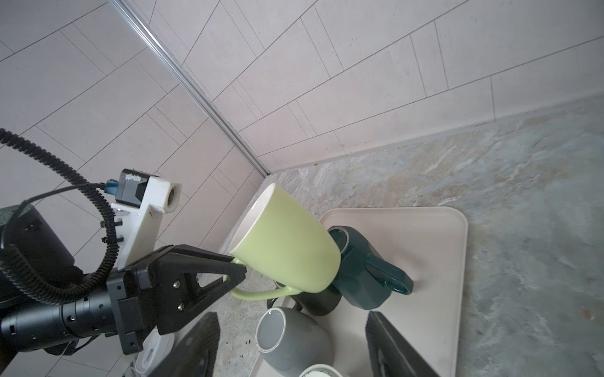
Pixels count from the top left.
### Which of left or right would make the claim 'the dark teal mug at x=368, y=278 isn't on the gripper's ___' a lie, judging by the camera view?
right

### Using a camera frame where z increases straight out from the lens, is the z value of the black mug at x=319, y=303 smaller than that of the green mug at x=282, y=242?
no

